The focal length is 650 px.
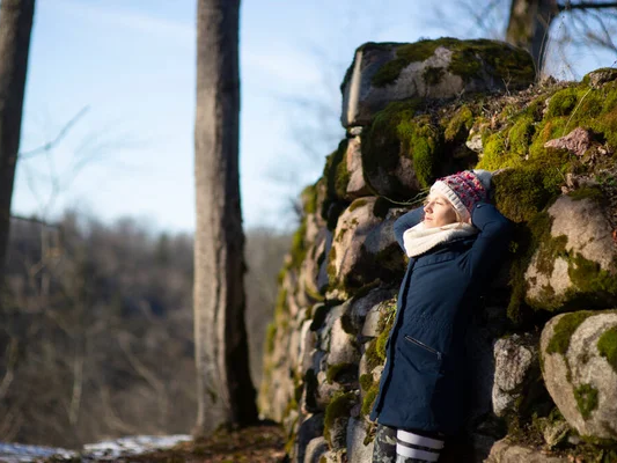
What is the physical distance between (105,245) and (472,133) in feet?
193

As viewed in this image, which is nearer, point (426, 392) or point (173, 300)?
point (426, 392)

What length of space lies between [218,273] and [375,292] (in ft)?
9.89

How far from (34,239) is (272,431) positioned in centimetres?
4208

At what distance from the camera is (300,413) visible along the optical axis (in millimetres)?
5668

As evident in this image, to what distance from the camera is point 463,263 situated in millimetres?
3363

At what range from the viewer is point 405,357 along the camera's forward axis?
3373mm

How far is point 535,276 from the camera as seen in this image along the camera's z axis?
323cm

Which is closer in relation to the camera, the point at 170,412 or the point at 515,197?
the point at 515,197

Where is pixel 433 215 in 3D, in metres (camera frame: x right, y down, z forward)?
(0.68, -0.09, 3.56)

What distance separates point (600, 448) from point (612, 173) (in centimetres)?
133

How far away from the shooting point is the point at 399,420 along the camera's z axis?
3252mm

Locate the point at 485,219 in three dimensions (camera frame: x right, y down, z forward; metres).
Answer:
(0.92, -0.06, 3.38)

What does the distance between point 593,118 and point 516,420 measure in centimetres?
172

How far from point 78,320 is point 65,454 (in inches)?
646

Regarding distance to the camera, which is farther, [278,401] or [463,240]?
[278,401]

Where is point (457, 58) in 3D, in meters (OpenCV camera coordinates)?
(1.20, -1.39, 5.23)

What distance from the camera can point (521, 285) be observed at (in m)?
3.32

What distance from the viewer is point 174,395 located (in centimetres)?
2917

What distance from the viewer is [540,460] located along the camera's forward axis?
9.70 ft

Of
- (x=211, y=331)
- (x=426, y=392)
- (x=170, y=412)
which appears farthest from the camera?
(x=170, y=412)

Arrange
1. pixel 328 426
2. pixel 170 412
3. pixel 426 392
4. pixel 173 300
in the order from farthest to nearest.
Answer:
pixel 173 300 > pixel 170 412 > pixel 328 426 > pixel 426 392

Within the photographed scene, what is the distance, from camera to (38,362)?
2314cm
